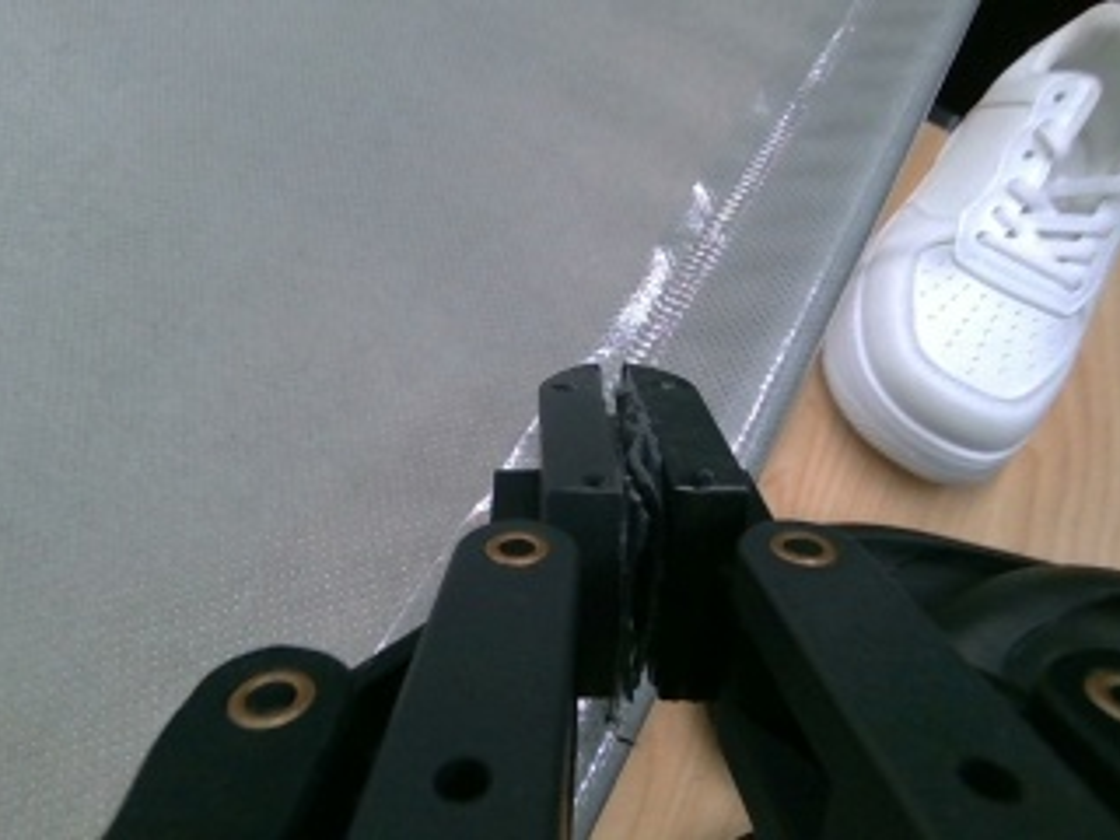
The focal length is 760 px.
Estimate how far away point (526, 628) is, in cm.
6.6
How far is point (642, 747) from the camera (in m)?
0.279
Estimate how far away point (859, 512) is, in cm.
33.9
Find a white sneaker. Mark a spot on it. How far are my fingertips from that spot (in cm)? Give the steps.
Where the fingertips would meet: pixel (603, 433), depth ≈ 11.2 cm
White sneaker: pixel (981, 271), depth ≈ 33.0 cm
Ahead = object depth - fingertip depth = 33.0 - 11.2 = 21.8 cm
Right of the fingertips ≈ 18.5 cm
Down from the fingertips ≈ -6.7 cm
Total distance = √(ahead² + right² + down²) = √(21.8² + 18.5² + (-6.7)²) = 29.4 cm
